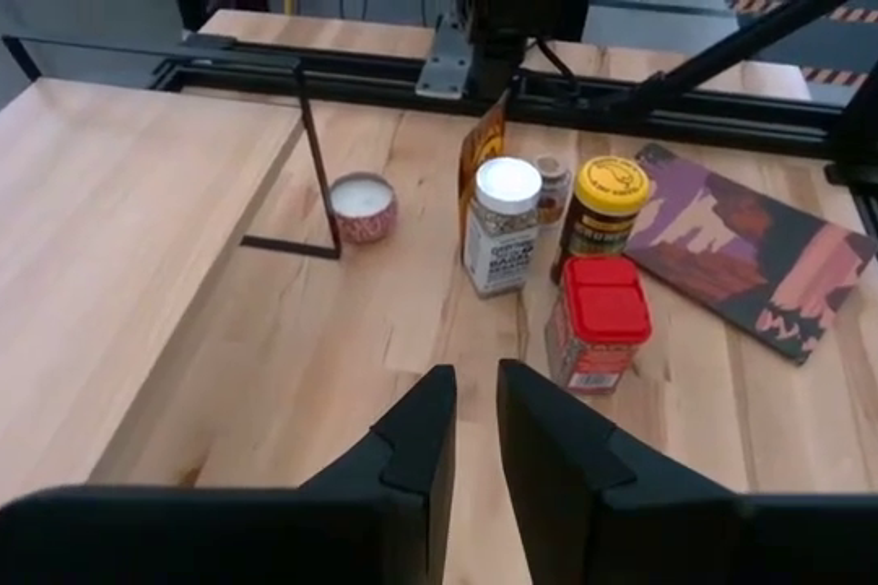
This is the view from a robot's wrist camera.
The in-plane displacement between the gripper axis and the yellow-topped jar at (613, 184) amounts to 11.1 centimeters right and 0.6 centimeters up.
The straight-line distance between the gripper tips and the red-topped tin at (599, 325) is 22.7 centimeters.
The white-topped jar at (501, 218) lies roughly 26.6 centimeters from the fingertips.
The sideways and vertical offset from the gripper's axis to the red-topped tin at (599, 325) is 9.0 centimeters right and 6.9 centimeters down.
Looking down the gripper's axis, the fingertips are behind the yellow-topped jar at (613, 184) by 26.2 centimeters.
